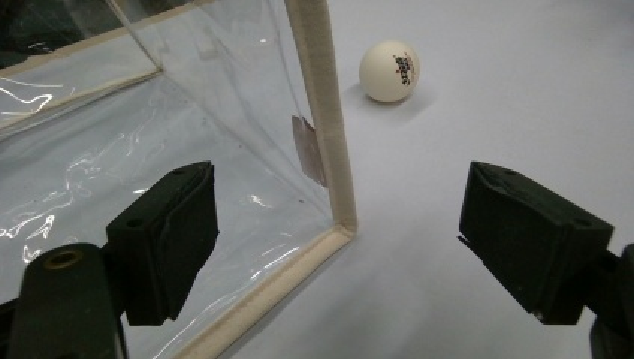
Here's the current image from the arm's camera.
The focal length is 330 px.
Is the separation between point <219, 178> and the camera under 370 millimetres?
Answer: yep
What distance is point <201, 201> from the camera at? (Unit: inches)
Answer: 3.5 inches
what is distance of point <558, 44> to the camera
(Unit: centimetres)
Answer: 26.5 centimetres
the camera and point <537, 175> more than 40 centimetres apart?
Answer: nope
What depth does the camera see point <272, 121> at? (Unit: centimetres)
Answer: 16.3 centimetres
